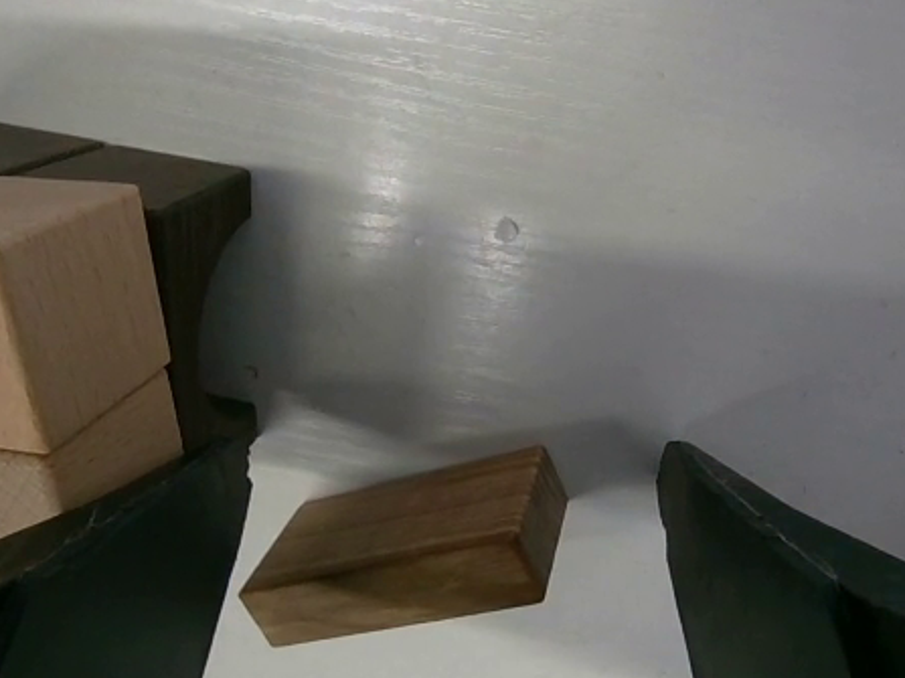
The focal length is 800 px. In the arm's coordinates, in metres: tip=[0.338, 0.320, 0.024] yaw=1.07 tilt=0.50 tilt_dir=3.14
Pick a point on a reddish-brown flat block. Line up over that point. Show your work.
Reddish-brown flat block: pixel (403, 543)
Where the gripper would land: (466, 432)
Gap right in the picture ≈ -0.005 m
Gap up in the picture ≈ -0.010 m
Picture right, in the arm's axes = (cos(yaw), sin(yaw)) = (cos(1.07), sin(1.07)) = (0.480, 0.877)
Picture up, in the arm's axes = (-sin(yaw), cos(yaw)) = (-0.877, 0.480)
Move = gap right × picture right + gap up × picture up = -0.005 × (0.480, 0.877) + (-0.010) × (-0.877, 0.480) = (0.006, -0.009) m
New position = tip + move = (0.338, 0.320) + (0.006, -0.009) = (0.344, 0.311) m
Distance to move = √(0.006² + (-0.009)²) = 0.011 m
Lined up to begin with (within 0.02 m)? 0.011 < 0.02, so yes
